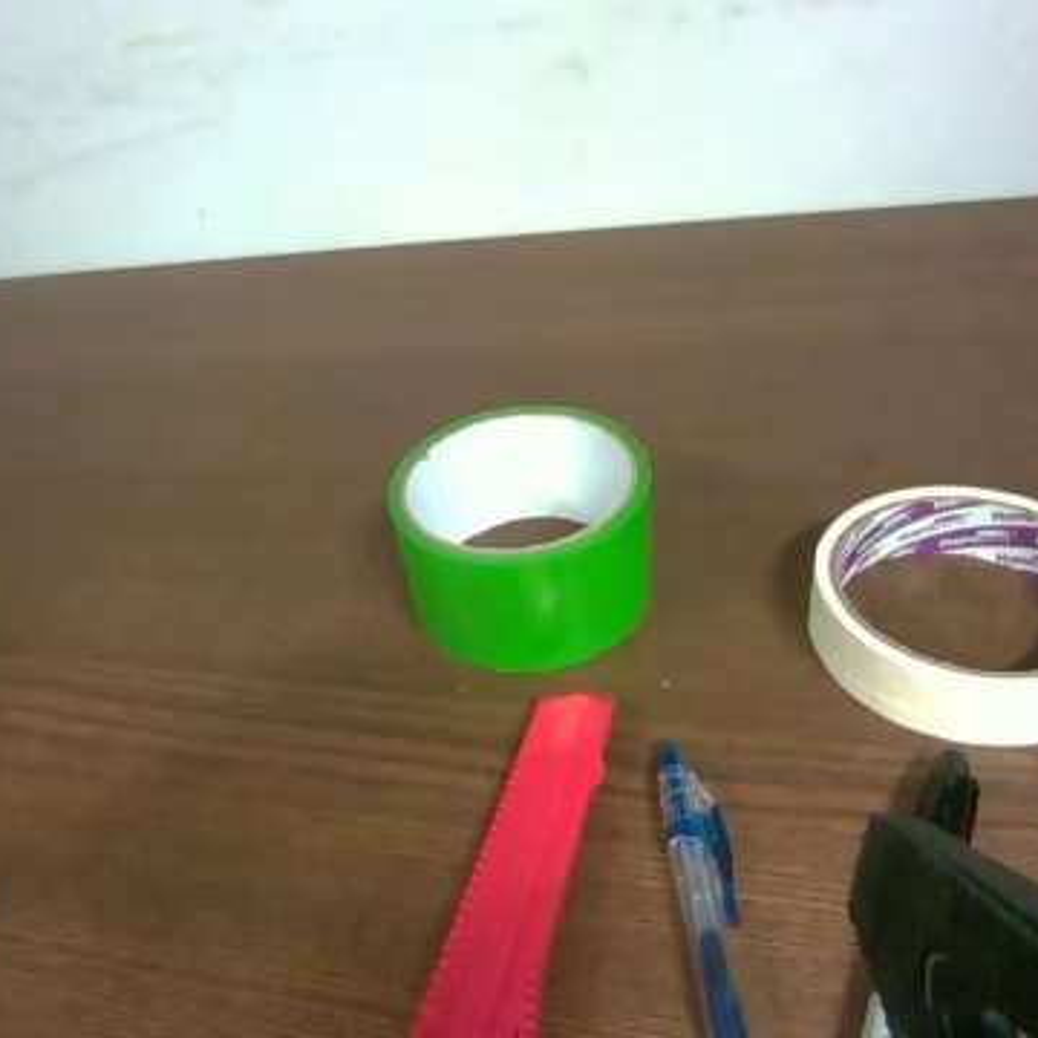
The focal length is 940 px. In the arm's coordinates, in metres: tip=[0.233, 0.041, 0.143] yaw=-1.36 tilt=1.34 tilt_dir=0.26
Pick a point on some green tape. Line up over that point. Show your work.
Green tape: at (526, 606)
Going straight down, the gripper lands: below the picture
Gap right in the picture ~ 0.011 m
Gap up in the picture ~ 0.166 m
Picture right, in the arm's axes = (cos(yaw), sin(yaw)) = (cos(-1.36), sin(-1.36)) = (0.209, -0.978)
Picture up, in the arm's axes = (-sin(yaw), cos(yaw)) = (0.978, 0.209)
Move = gap right * picture right + gap up * picture up = 0.011 * (0.209, -0.978) + 0.166 * (0.978, 0.209) = (0.165, 0.024) m
Goal = tip + move = (0.233, 0.041) + (0.165, 0.024) = (0.398, 0.065) m
Distance to move = sqrt(0.165**2 + 0.024**2) = 0.167 m
Already lined up (within 0.02 m)? 0.167 >= 0.02, so no
